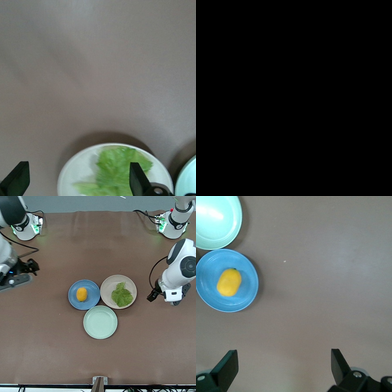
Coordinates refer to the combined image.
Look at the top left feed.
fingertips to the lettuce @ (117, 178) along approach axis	17 centimeters.
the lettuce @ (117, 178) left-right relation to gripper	Right.
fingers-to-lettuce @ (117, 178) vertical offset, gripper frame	10 centimeters down.
